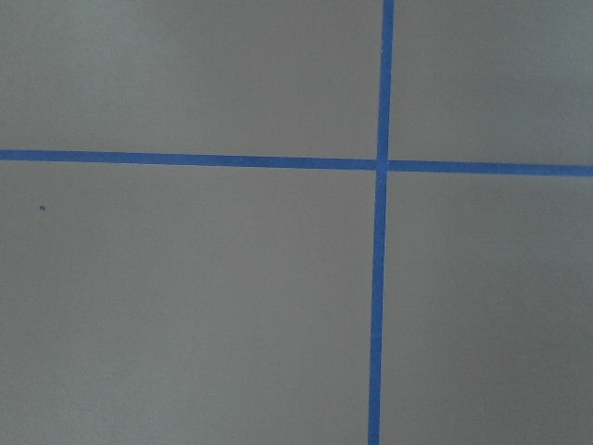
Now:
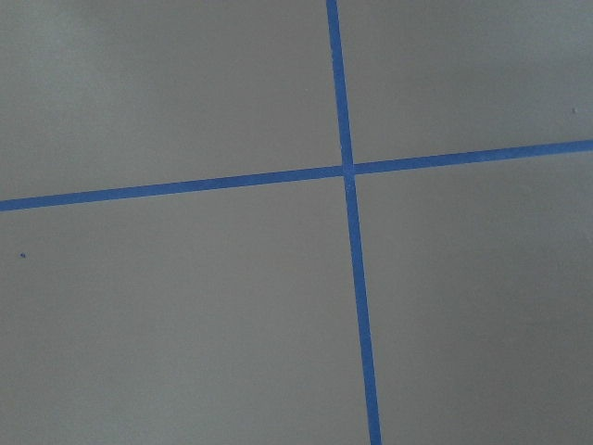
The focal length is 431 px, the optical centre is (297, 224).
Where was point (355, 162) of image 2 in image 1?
[389, 158]
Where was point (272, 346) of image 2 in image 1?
[281, 332]
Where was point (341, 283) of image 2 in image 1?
[359, 278]
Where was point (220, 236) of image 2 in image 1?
[244, 215]
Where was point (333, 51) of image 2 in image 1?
[382, 42]
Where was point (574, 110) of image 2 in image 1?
out of view
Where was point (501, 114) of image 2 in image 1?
[545, 129]
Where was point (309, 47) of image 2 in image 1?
[358, 35]
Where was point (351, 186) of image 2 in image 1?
[382, 182]
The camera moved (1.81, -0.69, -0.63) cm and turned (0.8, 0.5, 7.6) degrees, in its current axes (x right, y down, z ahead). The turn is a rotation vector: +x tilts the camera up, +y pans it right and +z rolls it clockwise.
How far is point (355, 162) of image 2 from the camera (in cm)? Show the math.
Match in image 1: (389, 158)
Lens distortion: small
Without the rotation = (389, 158) rotated by (-0.8, -0.5, -7.6) degrees = (376, 153)
Disparity in x = 376 − 355 = 21 px
Pixels from centre = 376 − 297 = 79 px
Depth = (focal length × move right − pixels from centre × move ahead) ÷ disparity = (431 × 1.81 − 79 × (-0.63)) ÷ 21 = (780.11 − (-49.77)) ÷ 21 = 829.88 ÷ 21 = 39.5 cm
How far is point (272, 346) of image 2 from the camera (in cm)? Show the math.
Match in image 1: (281, 332)
Lens distortion: small
Without the rotation = (281, 332) rotated by (-0.8, -0.5, -7.6) degrees = (292, 340)
Disparity in x = 292 − 272 = 20 px
Pixels from centre = 292 − 297 = -5 px
Depth = (focal length × move right − pixels from centre × move ahead) ÷ disparity = (431 × 1.81 − (-5) × (-0.63)) ÷ 20 = (780.11 − 3.15) ÷ 20 = 776.96 ÷ 20 = 38.8 cm
